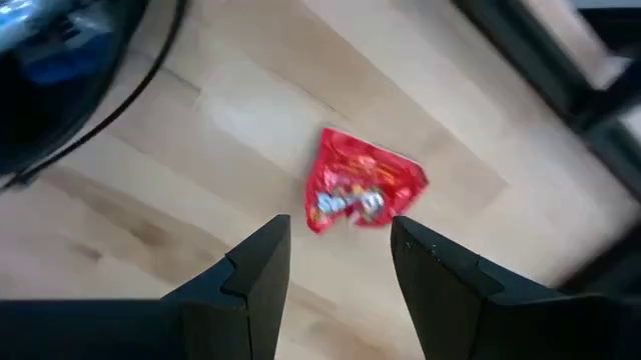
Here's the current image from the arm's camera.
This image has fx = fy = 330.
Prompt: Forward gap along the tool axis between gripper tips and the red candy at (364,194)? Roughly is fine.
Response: Approx. 10 centimetres.

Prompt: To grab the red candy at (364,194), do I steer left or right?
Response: Right.

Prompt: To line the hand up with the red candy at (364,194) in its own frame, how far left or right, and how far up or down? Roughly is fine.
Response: Right by 2 centimetres; down by 3 centimetres.

